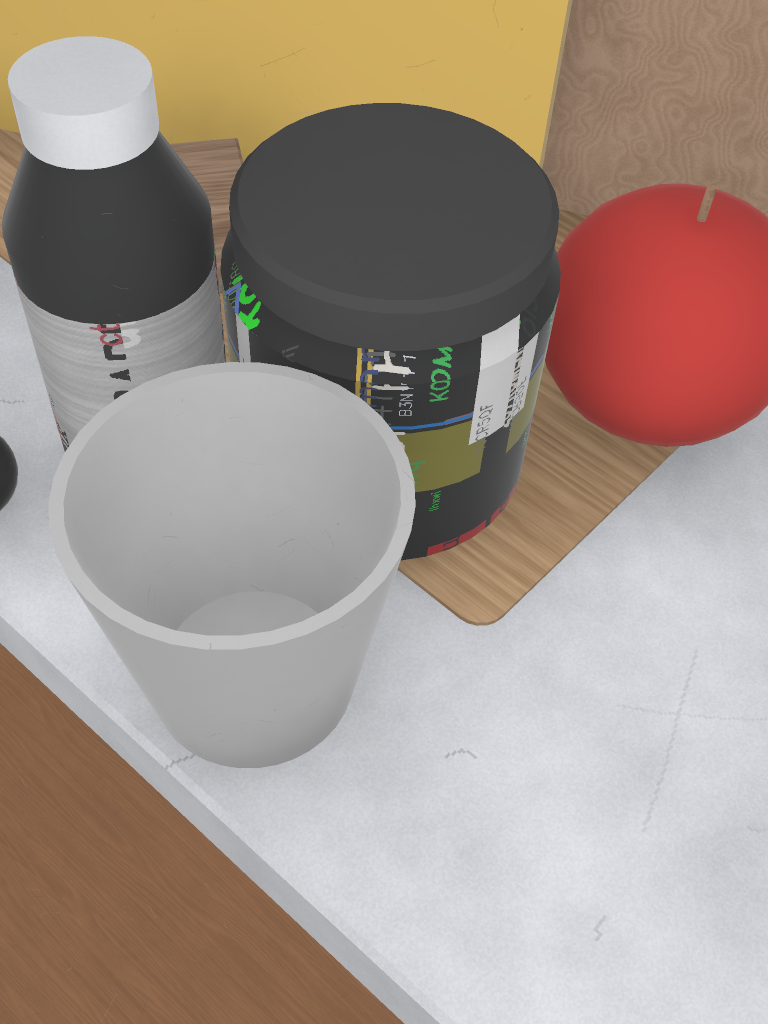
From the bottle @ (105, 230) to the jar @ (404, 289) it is 2.7 inches.
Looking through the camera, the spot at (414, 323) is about 9.5 inches away.
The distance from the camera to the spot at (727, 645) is 11.9 inches.
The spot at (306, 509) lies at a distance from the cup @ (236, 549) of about 1.0 inches.
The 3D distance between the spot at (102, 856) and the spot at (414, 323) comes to 41.3 inches.
